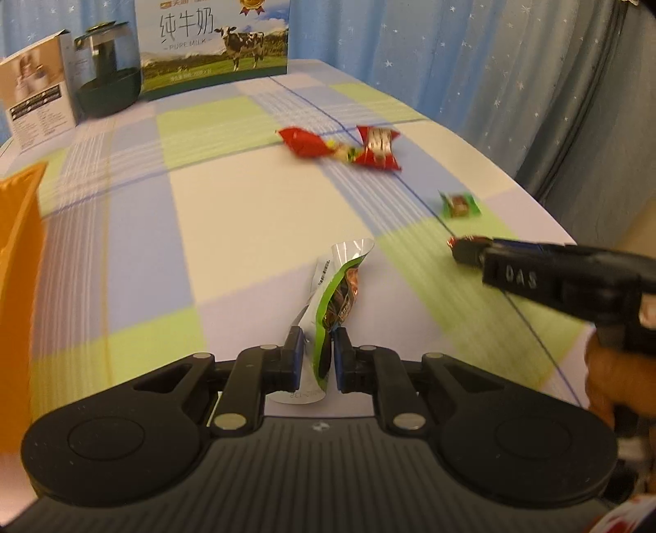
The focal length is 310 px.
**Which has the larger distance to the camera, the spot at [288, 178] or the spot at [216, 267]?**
spot at [288, 178]

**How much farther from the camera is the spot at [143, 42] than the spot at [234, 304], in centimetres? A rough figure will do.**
15

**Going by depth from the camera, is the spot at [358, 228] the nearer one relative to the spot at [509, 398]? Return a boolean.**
False

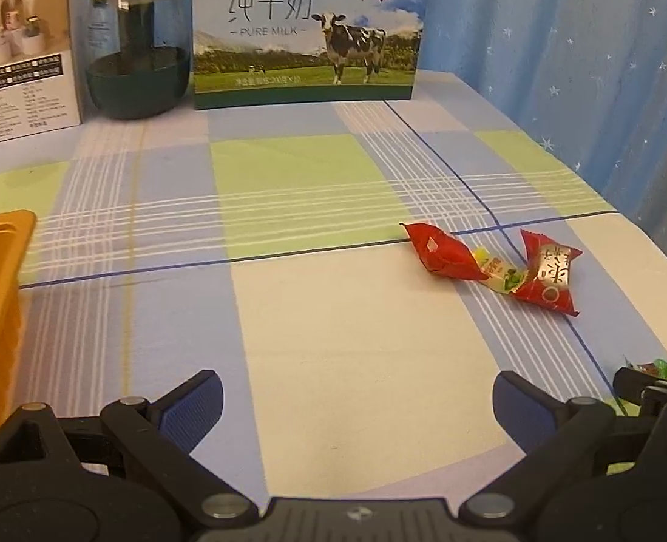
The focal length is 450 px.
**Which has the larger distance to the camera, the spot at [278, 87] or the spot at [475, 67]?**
spot at [475, 67]

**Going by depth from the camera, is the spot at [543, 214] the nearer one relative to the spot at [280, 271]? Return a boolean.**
False

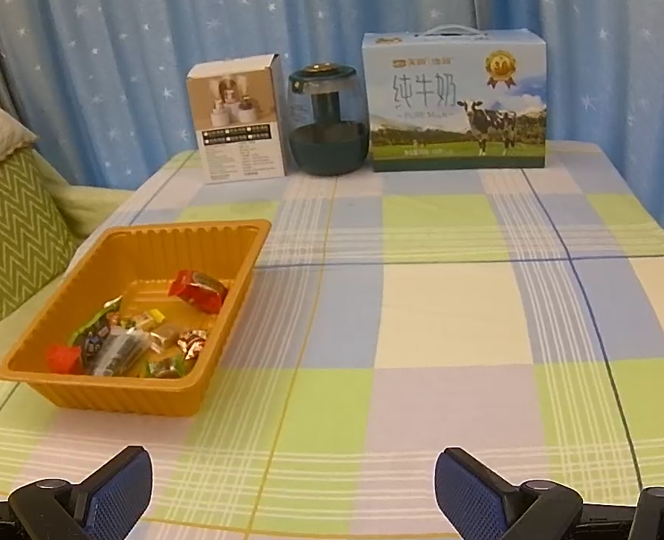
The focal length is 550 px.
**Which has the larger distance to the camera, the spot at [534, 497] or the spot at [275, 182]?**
spot at [275, 182]

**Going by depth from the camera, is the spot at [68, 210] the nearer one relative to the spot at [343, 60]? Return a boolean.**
False

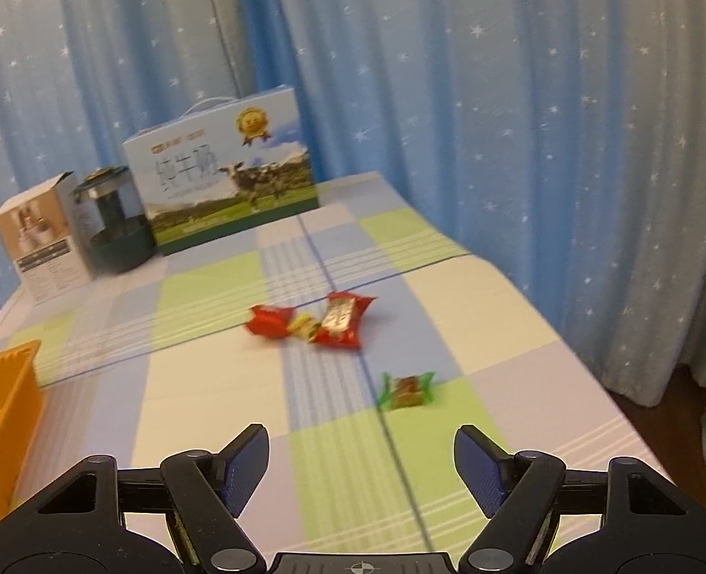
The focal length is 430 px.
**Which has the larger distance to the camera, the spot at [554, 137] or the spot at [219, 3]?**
spot at [554, 137]

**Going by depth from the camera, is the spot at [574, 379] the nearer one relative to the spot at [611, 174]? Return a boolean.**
True

